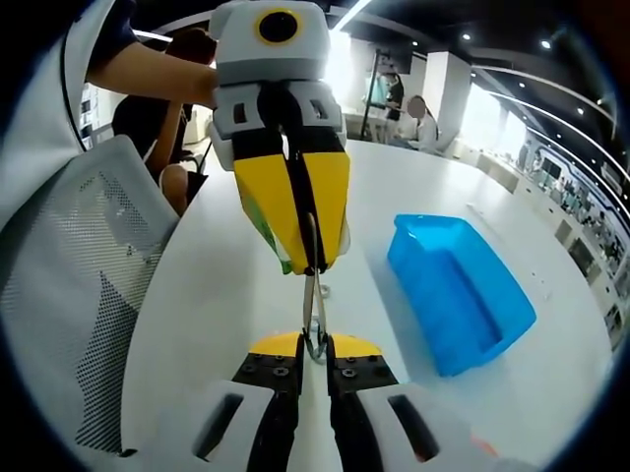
Q1. does point [398, 319] sit further than 100 millimetres away from the lens
[A] No
[B] Yes
A1. [B] Yes

Q2. In this image, is point [381, 71] over 900 millimetres away from the camera?
[A] Yes
[B] No
A2. [A] Yes

Q3. depth of point [389, 120]
[A] 3205 millimetres
[B] 1971 millimetres
[C] 1213 millimetres
A3. [B] 1971 millimetres

Q4. Point [325, 87] vs point [182, 241], which is nearer the lens?
[A] point [182, 241]
[B] point [325, 87]
A4. [B] point [325, 87]

Q5. Which one is closer to the lens, point [391, 126] or point [307, 133], in this image?
[A] point [391, 126]
[B] point [307, 133]
A5. [B] point [307, 133]

